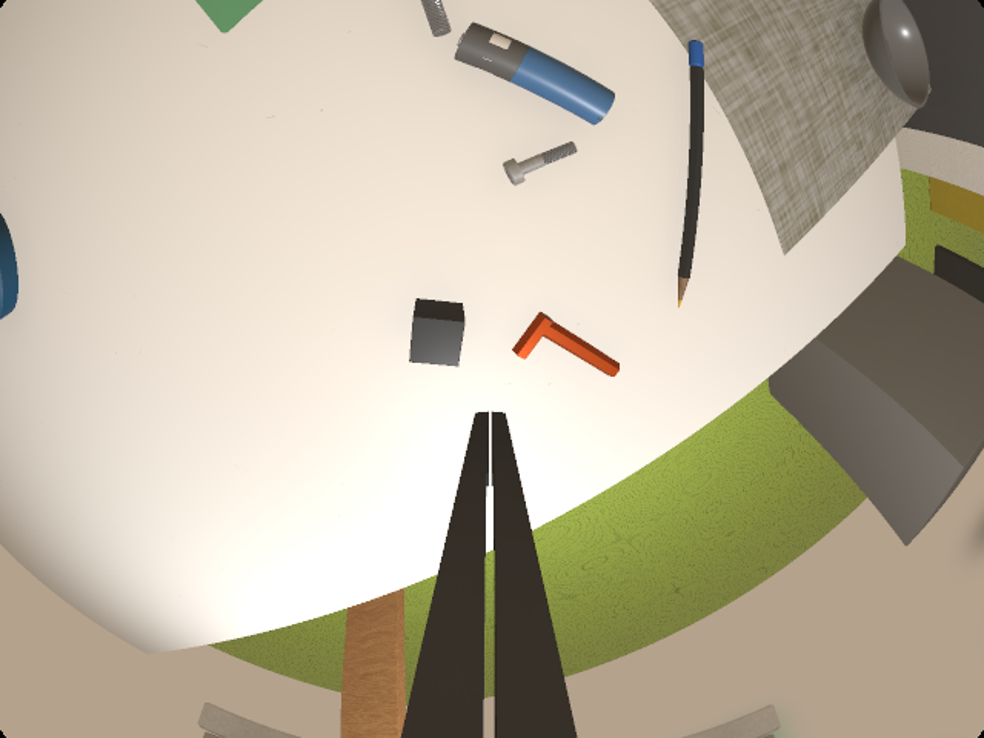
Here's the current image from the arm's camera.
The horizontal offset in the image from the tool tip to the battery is 1.7 cm to the right.
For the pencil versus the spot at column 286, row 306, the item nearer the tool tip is the spot at column 286, row 306.
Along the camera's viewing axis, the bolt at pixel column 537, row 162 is 14.1 cm out.
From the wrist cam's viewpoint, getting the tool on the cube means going up.
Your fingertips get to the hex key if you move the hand 3.7 cm to the right, 0.4 cm up and 6.1 cm forward.
